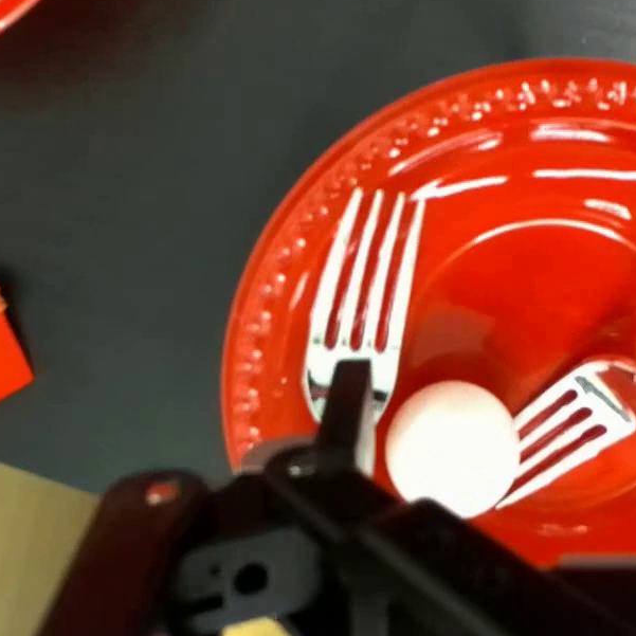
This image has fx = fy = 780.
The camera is 0.243 m above the table.
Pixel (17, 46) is 0.000 m above the table.
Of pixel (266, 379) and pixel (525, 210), pixel (525, 210) is lower.
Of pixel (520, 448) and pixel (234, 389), pixel (520, 448) is lower.
